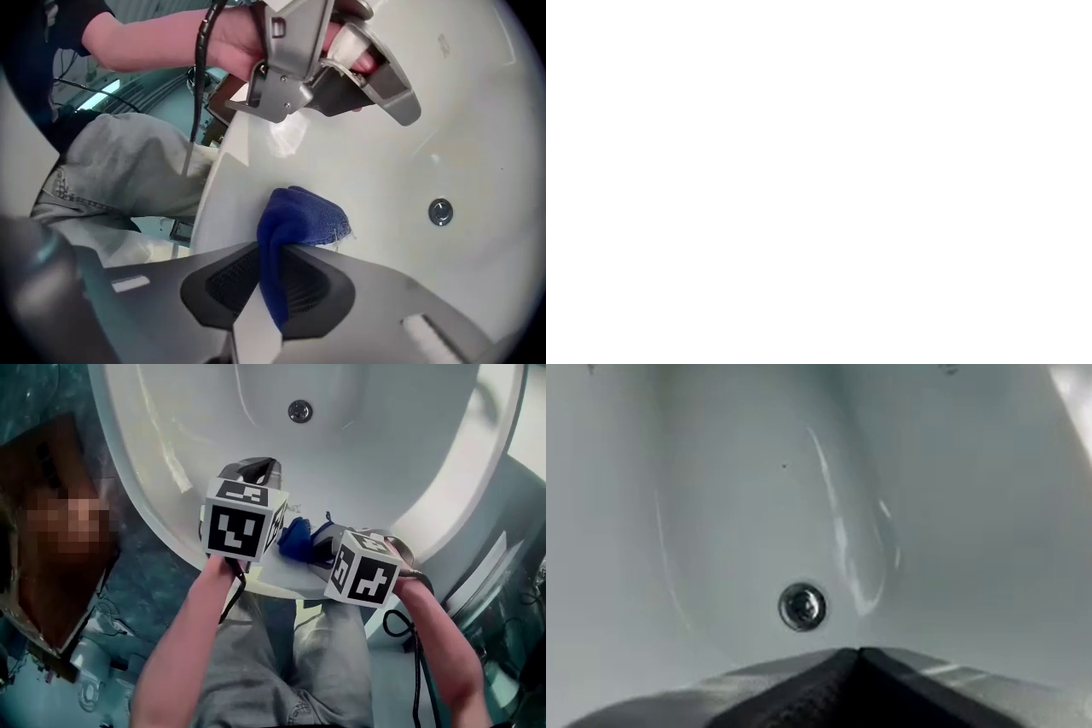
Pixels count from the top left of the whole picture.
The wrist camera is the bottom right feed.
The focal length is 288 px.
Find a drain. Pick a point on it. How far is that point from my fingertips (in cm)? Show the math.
Where the fingertips would meet: pixel (879, 643), depth ≈ 11.0 cm
Drain: pixel (805, 606), depth ≈ 39.8 cm
Forward = object depth - fingertip depth = 39.8 - 11.0 = 28.8 cm
Right of the fingertips ≈ -8.4 cm
Down from the fingertips ≈ 8.3 cm
Distance = √(forward² + right² + down²) = √(28.8² + (-8.4)² + 8.3²) = 31.1 cm
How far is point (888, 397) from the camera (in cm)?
52.9
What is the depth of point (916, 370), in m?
0.483
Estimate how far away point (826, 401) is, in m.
0.586
